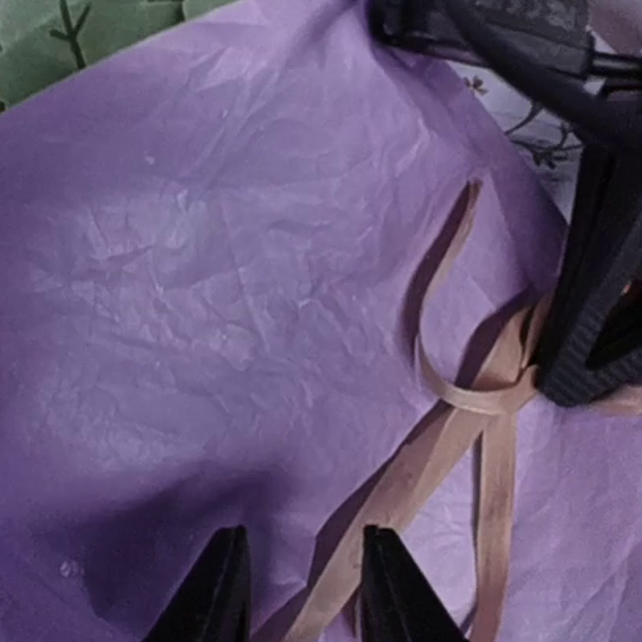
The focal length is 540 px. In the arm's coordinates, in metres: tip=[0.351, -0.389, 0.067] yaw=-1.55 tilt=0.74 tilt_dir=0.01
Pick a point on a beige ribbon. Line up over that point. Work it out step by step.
Beige ribbon: at (483, 411)
Where the gripper would land: (304, 520)
Offset right in the picture ≈ 0.052 m
Offset up in the picture ≈ 0.028 m
Picture right, in the arm's axes = (cos(yaw), sin(yaw)) = (cos(-1.55), sin(-1.55)) = (0.021, -1.000)
Picture up, in the arm's axes = (-sin(yaw), cos(yaw)) = (1.000, 0.021)
Move = offset right · picture right + offset up · picture up = 0.052 · (0.021, -1.000) + 0.028 · (1.000, 0.021) = (0.029, -0.051) m
New position = tip + move = (0.351, -0.389) + (0.029, -0.051) = (0.380, -0.440) m
Length of the move = √(0.029² + (-0.051)²) = 0.059 m
Lined up before moving (within 0.02 m)? 0.059 ≥ 0.02, so no
